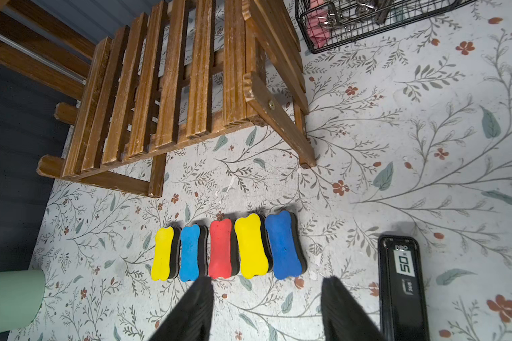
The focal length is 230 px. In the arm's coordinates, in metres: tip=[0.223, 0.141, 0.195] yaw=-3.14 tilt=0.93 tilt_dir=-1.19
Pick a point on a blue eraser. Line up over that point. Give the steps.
Blue eraser: pixel (291, 266)
Going straight down, the gripper lands at: (345, 269)
Offset right in the picture ≈ -0.056 m
Offset up in the picture ≈ 0.002 m
Picture right, in the arm's axes = (cos(yaw), sin(yaw)) = (cos(-3.14), sin(-3.14)) = (-1.000, -0.002)
Picture up, in the arm's axes = (-sin(yaw), cos(yaw)) = (0.002, -1.000)
Move = offset right * picture right + offset up * picture up = -0.056 * (-1.000, -0.002) + 0.002 * (0.002, -1.000) = (0.056, -0.002) m
Target = tip + move = (0.223, 0.141) + (0.056, -0.002) = (0.279, 0.139) m
Distance to move = sqrt(0.056^2 + (-0.002)^2) = 0.056 m
Already lined up (within 0.02 m)? 0.056 >= 0.02, so no
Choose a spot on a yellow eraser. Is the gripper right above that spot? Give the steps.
Yellow eraser: pixel (250, 235)
Going straight down, the gripper lands at: (345, 269)
Offset right in the picture ≈ -0.111 m
Offset up in the picture ≈ 0.035 m
Picture right, in the arm's axes = (cos(yaw), sin(yaw)) = (cos(-3.14), sin(-3.14)) = (-1.000, -0.002)
Picture up, in the arm's axes = (-sin(yaw), cos(yaw)) = (0.002, -1.000)
Move = offset right * picture right + offset up * picture up = -0.111 * (-1.000, -0.002) + 0.035 * (0.002, -1.000) = (0.111, -0.035) m
Target = tip + move = (0.223, 0.141) + (0.111, -0.035) = (0.334, 0.106) m
Distance to move = sqrt(0.111^2 + (-0.035)^2) = 0.116 m
Lined up (within 0.02 m)? 0.116 >= 0.02, so no
